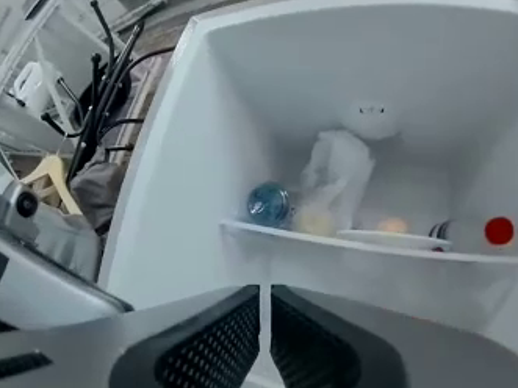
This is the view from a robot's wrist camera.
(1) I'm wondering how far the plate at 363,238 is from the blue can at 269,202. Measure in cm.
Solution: approx. 14 centimetres
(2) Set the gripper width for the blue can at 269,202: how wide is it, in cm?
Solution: approx. 7 centimetres
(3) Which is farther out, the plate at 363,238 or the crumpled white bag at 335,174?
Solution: the crumpled white bag
